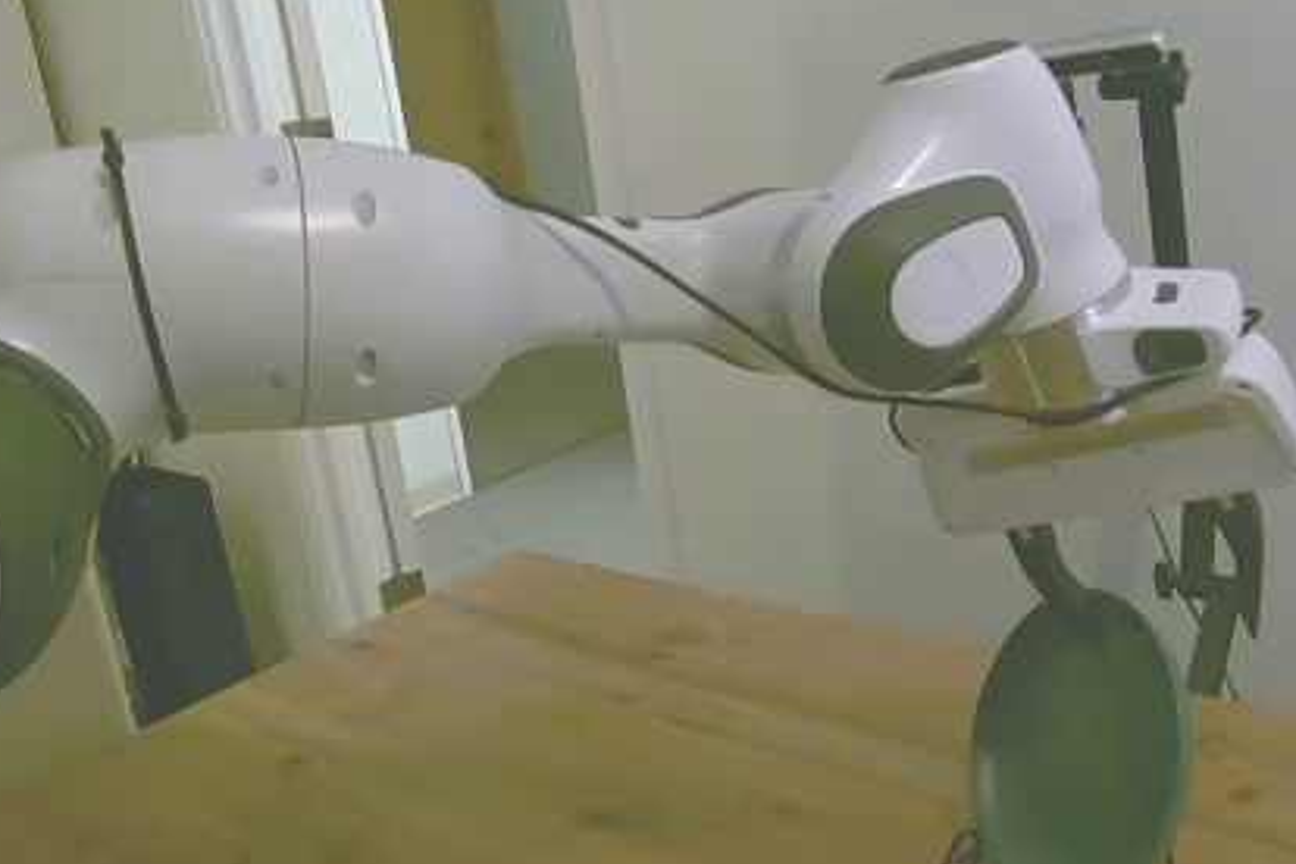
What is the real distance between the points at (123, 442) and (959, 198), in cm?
34.1
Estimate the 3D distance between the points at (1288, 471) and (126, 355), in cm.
50.9
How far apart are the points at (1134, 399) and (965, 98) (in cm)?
17.5
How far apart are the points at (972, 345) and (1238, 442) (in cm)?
15.8
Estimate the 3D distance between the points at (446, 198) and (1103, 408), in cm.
34.1
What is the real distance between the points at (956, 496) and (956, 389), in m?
0.061
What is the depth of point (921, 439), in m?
0.672
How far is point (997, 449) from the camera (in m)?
0.658
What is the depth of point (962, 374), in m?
0.656
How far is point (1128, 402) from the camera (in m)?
0.608
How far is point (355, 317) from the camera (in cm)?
42.2
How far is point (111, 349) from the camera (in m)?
0.398
